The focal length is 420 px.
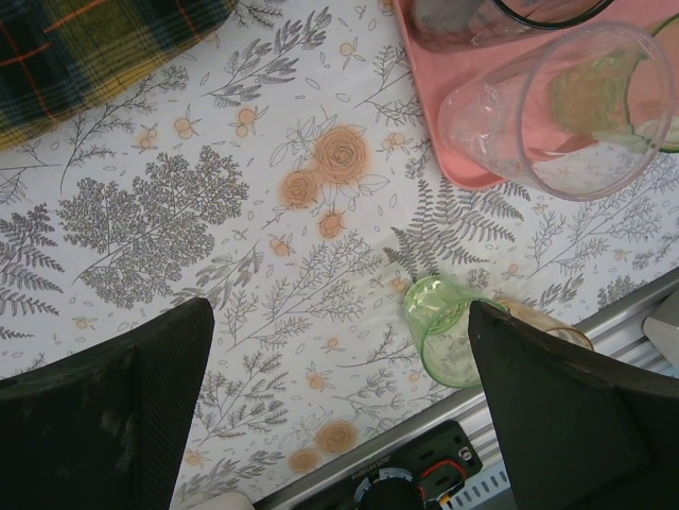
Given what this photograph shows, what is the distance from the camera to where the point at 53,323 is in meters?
0.34

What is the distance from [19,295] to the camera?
0.33 meters

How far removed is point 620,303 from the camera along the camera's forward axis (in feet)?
1.33

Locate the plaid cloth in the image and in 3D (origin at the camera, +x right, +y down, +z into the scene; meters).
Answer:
(85, 53), at (-0.159, -0.129, 0.262)

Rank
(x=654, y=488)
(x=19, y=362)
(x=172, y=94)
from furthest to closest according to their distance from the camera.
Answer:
(x=19, y=362)
(x=172, y=94)
(x=654, y=488)

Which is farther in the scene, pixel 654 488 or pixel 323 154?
pixel 323 154

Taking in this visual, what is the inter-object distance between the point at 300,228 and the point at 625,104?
0.23 m

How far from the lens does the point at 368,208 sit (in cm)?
34.5

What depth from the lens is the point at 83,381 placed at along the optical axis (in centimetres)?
7.6

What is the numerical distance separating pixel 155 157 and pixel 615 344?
465mm

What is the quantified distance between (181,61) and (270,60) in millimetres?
63

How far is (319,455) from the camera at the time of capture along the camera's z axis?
40.9cm

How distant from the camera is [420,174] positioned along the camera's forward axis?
1.124ft

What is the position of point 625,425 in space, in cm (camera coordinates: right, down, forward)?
(4.7, 2.7, 6.6)

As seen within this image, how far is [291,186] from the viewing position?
1.088ft

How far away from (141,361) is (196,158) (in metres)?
0.25

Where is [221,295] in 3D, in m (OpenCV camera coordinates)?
(-0.096, 0.034, 0.350)

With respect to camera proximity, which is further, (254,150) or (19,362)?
(19,362)
